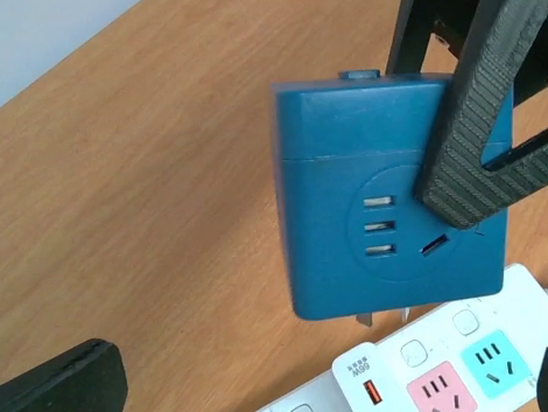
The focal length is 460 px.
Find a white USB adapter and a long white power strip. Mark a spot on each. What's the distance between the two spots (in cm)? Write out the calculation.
White USB adapter: pixel (380, 402), depth ≈ 24.2 cm
Long white power strip: pixel (465, 361), depth ≈ 29.7 cm
Gap across the image ≈ 6.2 cm
Depth gap = 29.7 − 24.2 = 5.5 cm
Total distance = √(gap across the image² + depth gap²) = √(6.2² + 5.5²) = 8.3 cm
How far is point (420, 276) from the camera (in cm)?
11.9
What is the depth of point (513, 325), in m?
0.306
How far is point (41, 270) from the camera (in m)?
0.377
